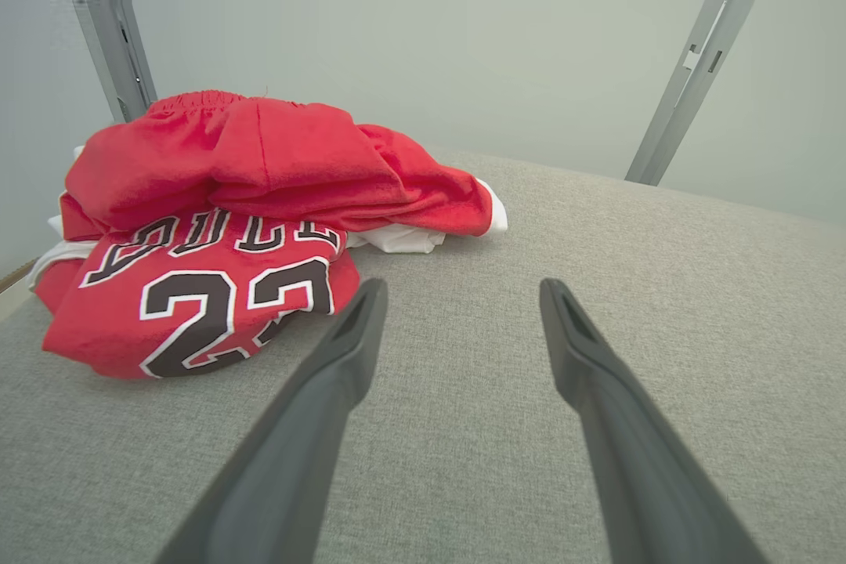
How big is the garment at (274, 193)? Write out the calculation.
True size ≈ 22.4 cm
Opposite edges: (48, 306), (397, 133)
Size in the image = √((397 - 48)² + (306 - 133)²) = 390 px
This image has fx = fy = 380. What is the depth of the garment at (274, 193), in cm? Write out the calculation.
Depth = focal length × true size / size in the image = 380 × 22.4 / 390 = 21.8 cm
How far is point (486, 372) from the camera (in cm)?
22.4
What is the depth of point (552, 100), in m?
0.701
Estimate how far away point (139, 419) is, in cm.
18.3
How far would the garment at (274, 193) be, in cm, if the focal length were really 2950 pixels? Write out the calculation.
Depth = focal length × true size / size in the image = 2950 × 22.4 / 390 = 169.4 cm
